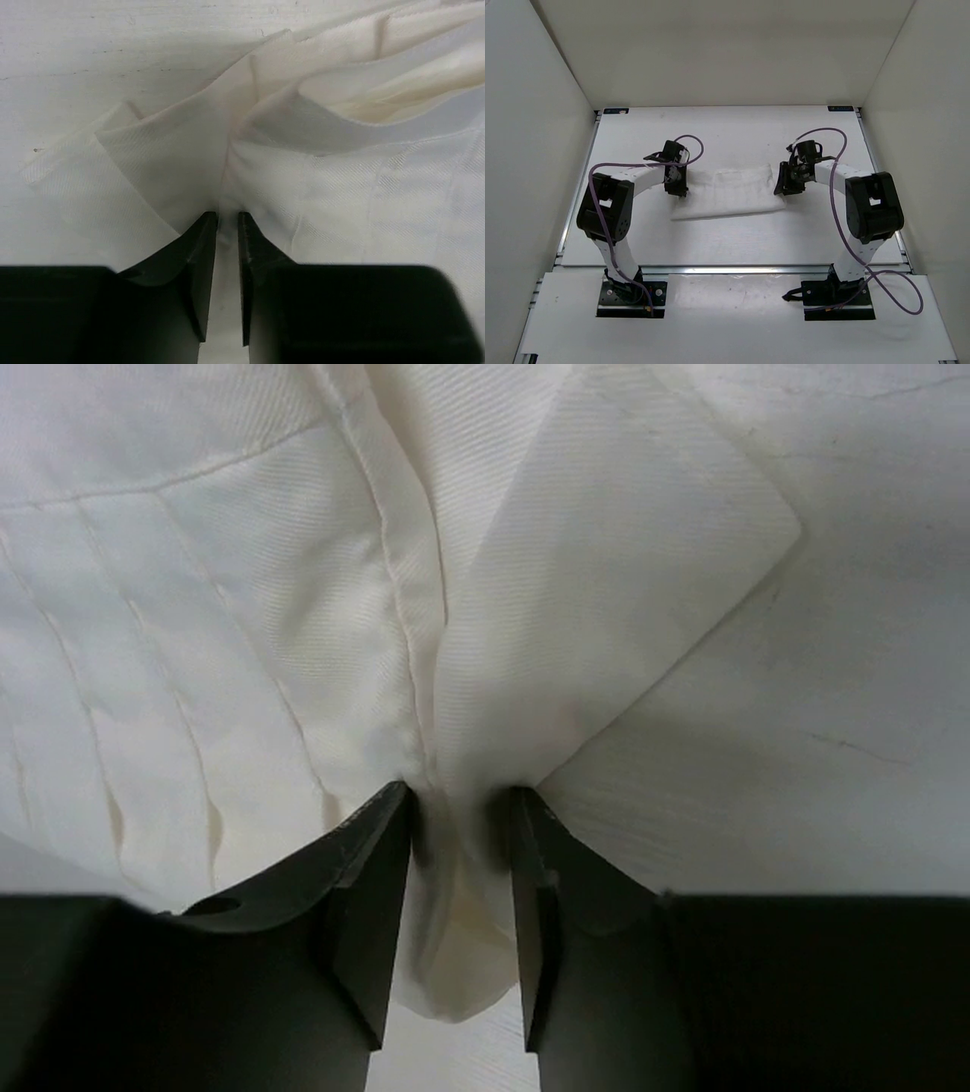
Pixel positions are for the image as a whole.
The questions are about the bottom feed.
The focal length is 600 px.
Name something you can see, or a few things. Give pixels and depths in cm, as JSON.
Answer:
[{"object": "clothing", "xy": [227, 591], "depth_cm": 15.2}]

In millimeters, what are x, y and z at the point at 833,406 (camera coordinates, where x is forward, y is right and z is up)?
(91, 54, 51)

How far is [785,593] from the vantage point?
0.105m

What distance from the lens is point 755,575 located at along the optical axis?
0.105m

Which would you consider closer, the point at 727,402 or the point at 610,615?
the point at 727,402

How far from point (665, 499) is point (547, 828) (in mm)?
63

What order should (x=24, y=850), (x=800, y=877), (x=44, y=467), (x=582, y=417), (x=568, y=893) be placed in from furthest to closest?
(x=24, y=850) > (x=44, y=467) > (x=800, y=877) > (x=582, y=417) > (x=568, y=893)

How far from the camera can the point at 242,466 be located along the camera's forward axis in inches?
5.27

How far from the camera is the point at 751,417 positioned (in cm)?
9.5

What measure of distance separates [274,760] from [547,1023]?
0.126 m

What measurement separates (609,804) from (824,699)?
5.1 cm

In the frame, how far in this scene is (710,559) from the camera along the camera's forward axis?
0.350 ft

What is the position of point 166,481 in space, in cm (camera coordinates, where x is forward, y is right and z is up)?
(14.5, -7.9, 6.3)

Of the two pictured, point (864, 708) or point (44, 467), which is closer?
point (864, 708)

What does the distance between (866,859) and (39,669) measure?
25.3 cm

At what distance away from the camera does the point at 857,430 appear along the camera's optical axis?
0.298 ft

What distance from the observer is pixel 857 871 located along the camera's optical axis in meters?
0.124

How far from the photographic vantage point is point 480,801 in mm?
143
